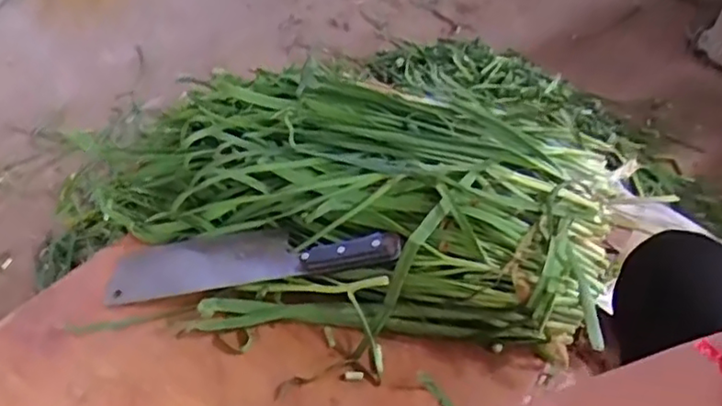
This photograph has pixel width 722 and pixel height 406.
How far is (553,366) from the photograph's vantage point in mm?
554

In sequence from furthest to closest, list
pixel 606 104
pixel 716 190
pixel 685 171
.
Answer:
1. pixel 606 104
2. pixel 685 171
3. pixel 716 190

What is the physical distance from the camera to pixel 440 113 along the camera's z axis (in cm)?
71.6

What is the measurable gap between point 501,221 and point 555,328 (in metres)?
0.10

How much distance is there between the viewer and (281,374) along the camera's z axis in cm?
53.9

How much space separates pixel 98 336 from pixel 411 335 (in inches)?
10.93

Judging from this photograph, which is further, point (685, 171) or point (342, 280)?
point (685, 171)

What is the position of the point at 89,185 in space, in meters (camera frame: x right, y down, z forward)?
(-0.577, -0.038, 1.357)

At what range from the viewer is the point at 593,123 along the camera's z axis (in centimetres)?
144.7

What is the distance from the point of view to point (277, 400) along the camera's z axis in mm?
521

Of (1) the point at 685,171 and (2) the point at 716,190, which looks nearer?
(2) the point at 716,190

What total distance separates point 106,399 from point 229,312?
12.2 cm

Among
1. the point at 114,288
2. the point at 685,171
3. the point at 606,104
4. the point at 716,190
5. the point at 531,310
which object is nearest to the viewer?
the point at 531,310

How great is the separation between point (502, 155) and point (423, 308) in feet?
0.60

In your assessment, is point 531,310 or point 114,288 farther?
point 114,288

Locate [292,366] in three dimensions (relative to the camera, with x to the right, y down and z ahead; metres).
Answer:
(-0.058, 0.139, 0.542)

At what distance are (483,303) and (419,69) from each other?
126.9 centimetres

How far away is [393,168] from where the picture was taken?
1.988 ft

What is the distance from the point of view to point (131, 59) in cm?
184.9

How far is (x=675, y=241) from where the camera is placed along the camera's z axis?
599 millimetres

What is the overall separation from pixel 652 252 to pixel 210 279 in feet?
1.37

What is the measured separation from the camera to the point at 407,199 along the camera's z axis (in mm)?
589

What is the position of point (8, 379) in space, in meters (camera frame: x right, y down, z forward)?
(-0.290, 0.145, 0.525)
